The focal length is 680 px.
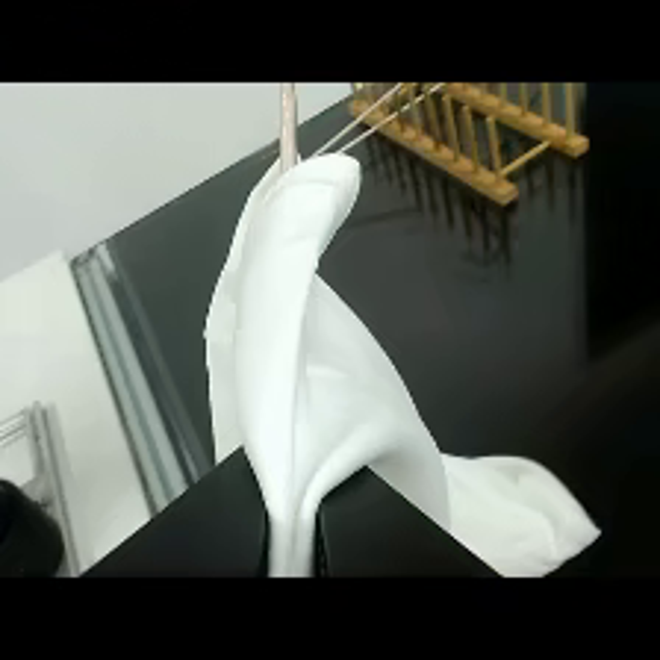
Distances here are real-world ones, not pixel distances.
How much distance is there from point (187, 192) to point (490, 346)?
23.17 inches

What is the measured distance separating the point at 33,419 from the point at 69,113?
0.445 metres

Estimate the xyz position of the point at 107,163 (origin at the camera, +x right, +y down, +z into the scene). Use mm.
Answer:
(-269, -303, 1019)

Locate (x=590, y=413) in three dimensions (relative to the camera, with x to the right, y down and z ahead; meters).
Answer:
(0.258, 0.042, 0.573)

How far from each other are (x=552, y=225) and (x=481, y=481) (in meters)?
0.329

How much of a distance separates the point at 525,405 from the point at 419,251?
0.248 metres

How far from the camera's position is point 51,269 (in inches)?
41.10

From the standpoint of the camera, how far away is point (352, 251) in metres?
0.815

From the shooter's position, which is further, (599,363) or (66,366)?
(66,366)

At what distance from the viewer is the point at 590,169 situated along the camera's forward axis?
2.499 ft

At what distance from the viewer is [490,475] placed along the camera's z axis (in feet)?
1.828

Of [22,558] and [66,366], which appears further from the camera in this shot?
[66,366]

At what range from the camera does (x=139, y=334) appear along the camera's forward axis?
2.828 ft

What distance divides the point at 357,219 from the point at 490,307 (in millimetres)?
237

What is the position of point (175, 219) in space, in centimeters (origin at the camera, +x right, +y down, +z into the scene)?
(-16.6, -21.7, 101.2)

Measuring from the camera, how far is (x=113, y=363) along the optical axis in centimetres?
84.3

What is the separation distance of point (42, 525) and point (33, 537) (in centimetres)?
1.8

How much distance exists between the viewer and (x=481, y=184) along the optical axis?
0.797 meters

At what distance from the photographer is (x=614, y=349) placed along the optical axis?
605 millimetres

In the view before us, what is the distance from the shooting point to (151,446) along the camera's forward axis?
728mm

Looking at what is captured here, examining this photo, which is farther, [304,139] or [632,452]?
[304,139]
